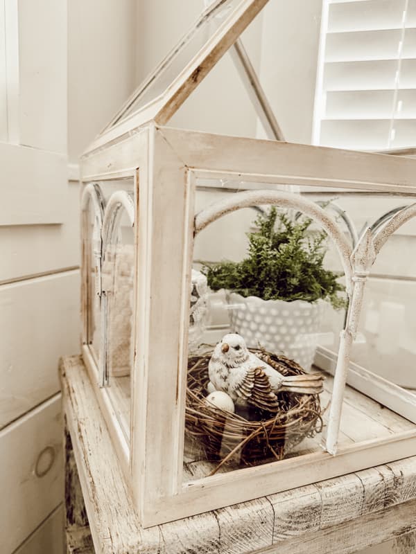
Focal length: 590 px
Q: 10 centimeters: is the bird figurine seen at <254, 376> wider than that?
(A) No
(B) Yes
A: (A)
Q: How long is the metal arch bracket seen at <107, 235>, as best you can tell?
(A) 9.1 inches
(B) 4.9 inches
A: (A)
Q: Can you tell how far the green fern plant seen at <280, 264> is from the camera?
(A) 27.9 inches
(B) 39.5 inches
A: (A)
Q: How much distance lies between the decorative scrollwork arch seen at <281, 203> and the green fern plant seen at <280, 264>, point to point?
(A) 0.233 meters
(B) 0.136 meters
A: (B)
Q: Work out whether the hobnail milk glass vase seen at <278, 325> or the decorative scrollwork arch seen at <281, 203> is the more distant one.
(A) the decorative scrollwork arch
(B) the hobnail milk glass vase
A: (B)
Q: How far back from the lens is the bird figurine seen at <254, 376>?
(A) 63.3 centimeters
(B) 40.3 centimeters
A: (A)
